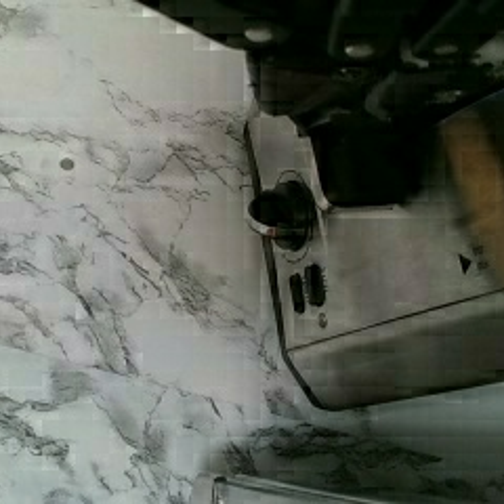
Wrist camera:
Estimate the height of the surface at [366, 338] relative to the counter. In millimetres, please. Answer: 88 mm
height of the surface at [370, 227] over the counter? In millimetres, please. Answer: 103 mm
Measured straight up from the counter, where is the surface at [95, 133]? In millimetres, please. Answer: 0 mm
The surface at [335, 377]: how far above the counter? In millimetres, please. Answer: 54 mm
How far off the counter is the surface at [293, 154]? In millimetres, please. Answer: 63 mm
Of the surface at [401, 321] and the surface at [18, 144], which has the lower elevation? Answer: the surface at [18, 144]
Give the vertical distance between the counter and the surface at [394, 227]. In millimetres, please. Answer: 116 mm
